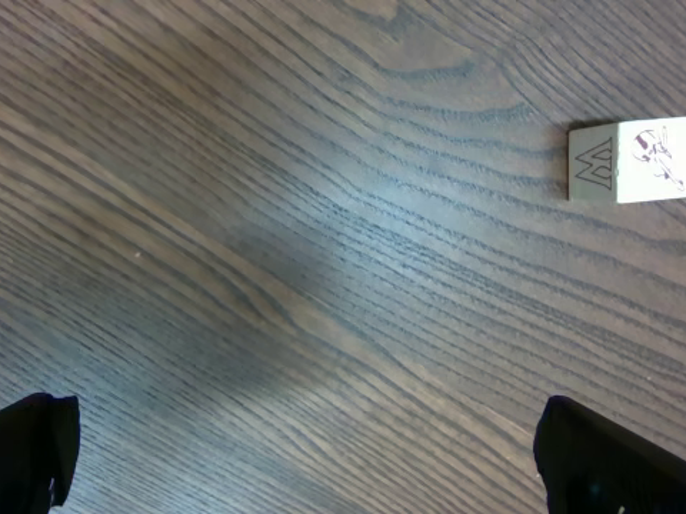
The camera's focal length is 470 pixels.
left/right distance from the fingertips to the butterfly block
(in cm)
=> 13.0 centimeters right
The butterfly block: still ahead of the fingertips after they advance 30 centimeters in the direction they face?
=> no
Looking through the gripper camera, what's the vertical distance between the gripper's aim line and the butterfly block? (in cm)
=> 3.0 centimeters up
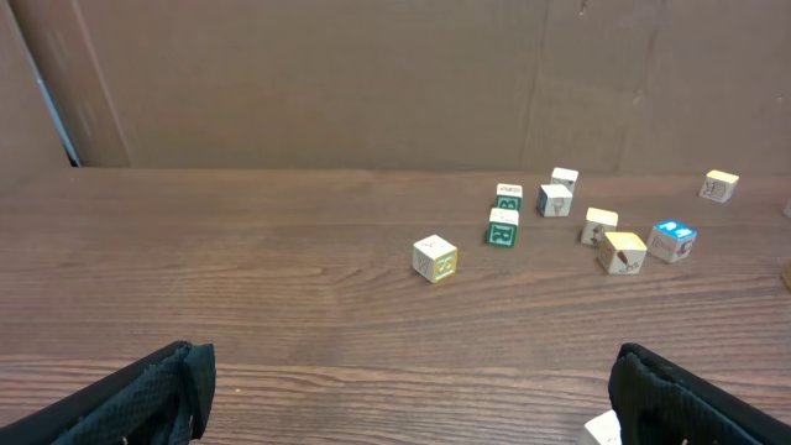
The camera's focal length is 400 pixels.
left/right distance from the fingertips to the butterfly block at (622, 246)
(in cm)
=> 21.4 centimeters right
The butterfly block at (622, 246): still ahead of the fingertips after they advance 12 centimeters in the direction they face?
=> yes
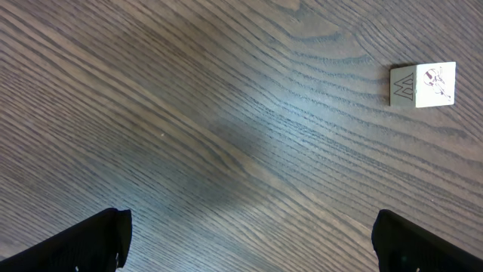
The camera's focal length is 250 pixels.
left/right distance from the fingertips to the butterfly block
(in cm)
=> 13.1 centimeters right
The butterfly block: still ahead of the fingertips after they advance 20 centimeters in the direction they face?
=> no
